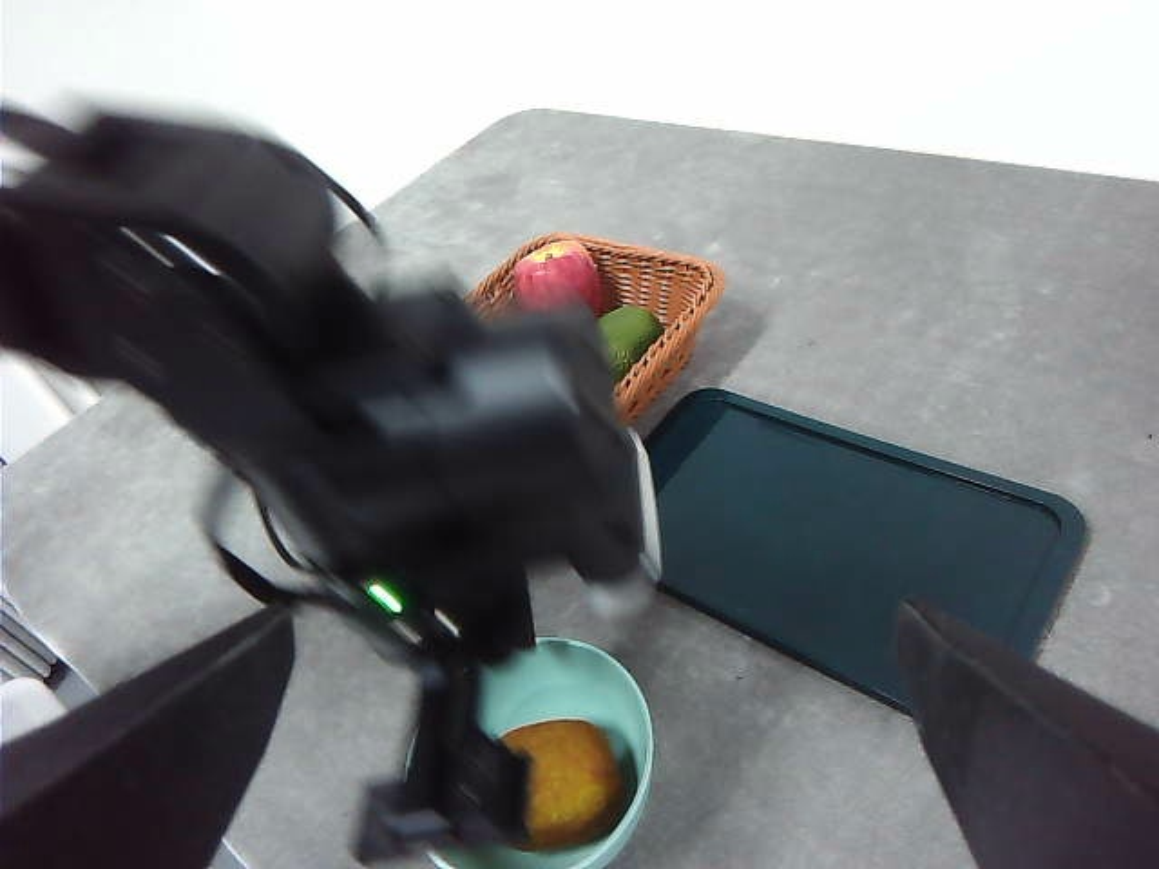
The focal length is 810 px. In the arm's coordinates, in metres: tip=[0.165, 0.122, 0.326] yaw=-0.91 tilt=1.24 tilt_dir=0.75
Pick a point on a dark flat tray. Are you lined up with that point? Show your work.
Dark flat tray: pixel (852, 540)
Going straight down, the gripper lands: below the picture
Error right in the picture ≈ 0.082 m
Error up in the picture ≈ 0.250 m
Picture right, in the arm's axes = (cos(yaw), sin(yaw)) = (cos(-0.91), sin(-0.91)) = (0.614, -0.790)
Picture up, in the arm's axes = (-sin(yaw), cos(yaw)) = (0.790, 0.614)
Move = error right × picture right + error up × picture up = 0.082 × (0.614, -0.790) + 0.250 × (0.790, 0.614) = (0.248, 0.089) m
Target = tip + move = (0.165, 0.122) + (0.248, 0.089) = (0.413, 0.211) m
Distance to move = √(0.248² + 0.089²) = 0.263 m
Lined up (within 0.02 m)? 0.263 ≥ 0.02, so no
